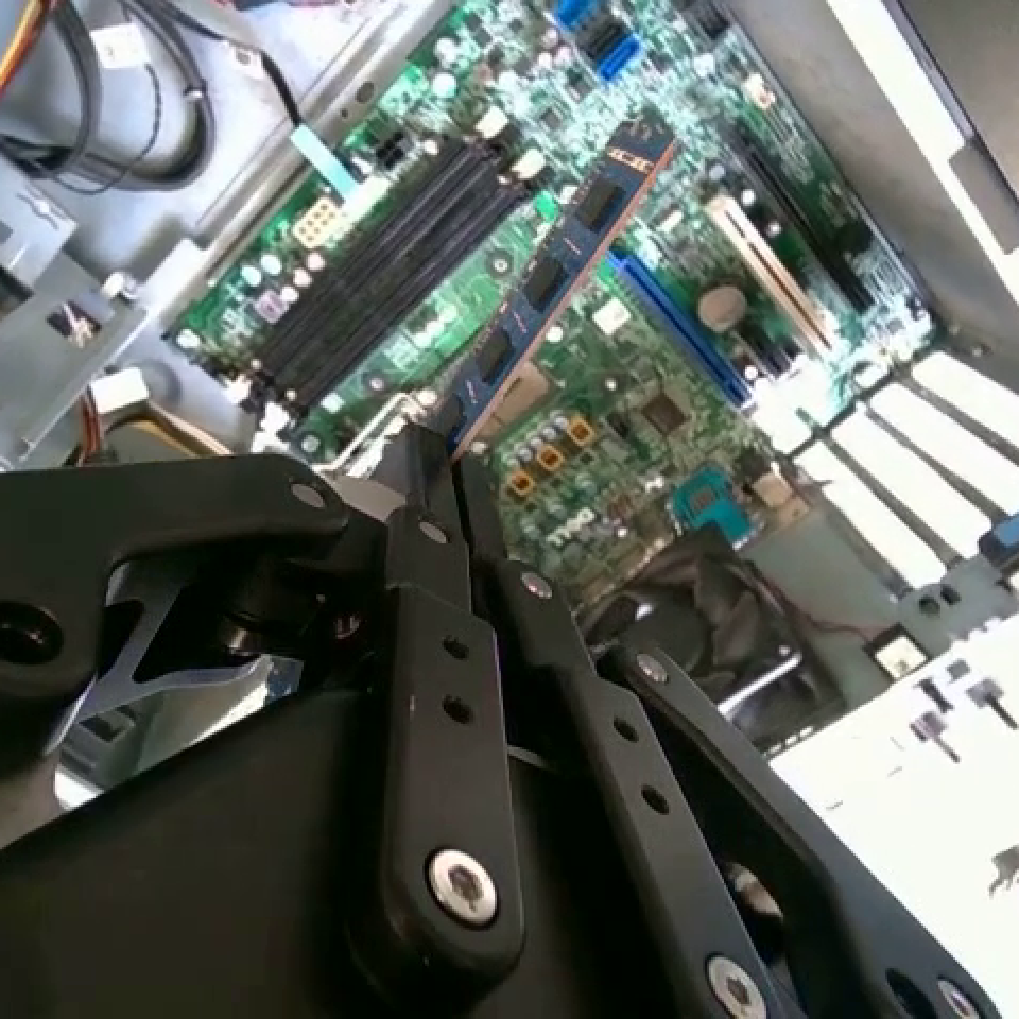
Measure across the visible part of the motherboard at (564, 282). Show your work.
Real span ≈ 23.5 cm
Endpoints: (371, 112), (770, 462)
Apparent span = sqrt((770 - 371)^2 + (462 - 112)^2) = 531 px
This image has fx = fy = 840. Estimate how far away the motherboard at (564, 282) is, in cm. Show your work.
Distance from the camera = focal length * real span / apparent span = 840 * 23.5 / 531 = 37.2 cm
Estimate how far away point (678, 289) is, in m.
0.360
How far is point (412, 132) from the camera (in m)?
0.326
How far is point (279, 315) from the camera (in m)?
0.357
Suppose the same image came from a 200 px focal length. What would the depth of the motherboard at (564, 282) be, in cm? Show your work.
Distance from the camera = focal length * real span / apparent span = 200 * 23.5 / 531 = 8.9 cm
